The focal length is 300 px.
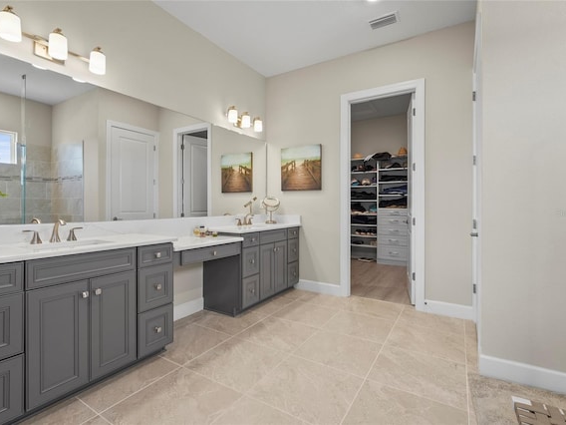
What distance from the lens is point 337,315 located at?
3.05m

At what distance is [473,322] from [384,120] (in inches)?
175

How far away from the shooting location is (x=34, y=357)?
144 cm

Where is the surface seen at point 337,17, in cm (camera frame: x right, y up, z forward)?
(52, 188, 292)

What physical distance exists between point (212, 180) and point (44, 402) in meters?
2.33

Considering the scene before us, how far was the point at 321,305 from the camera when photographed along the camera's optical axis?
3.35 meters

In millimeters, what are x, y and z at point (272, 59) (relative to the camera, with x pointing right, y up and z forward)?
(-135, 1900, 3729)

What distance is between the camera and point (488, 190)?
1.98 meters

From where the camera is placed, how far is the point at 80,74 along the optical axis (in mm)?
2119

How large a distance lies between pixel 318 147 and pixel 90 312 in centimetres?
297

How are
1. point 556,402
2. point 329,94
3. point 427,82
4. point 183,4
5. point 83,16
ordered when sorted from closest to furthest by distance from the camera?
1. point 556,402
2. point 83,16
3. point 183,4
4. point 427,82
5. point 329,94

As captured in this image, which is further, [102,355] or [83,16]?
[83,16]

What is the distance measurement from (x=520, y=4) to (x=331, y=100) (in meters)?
2.06

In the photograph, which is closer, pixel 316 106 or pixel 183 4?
pixel 183 4

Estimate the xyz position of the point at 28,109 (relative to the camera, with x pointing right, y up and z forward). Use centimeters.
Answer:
(-166, 67, 190)

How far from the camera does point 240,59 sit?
372cm

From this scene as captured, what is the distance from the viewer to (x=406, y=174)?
230 inches

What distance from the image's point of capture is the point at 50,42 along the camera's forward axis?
1.90m

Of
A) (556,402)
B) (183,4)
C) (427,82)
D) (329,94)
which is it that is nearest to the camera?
(556,402)

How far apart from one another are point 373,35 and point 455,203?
1.95m

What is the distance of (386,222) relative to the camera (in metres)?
5.84

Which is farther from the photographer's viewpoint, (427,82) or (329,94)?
(329,94)

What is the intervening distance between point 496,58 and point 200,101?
2.57 metres
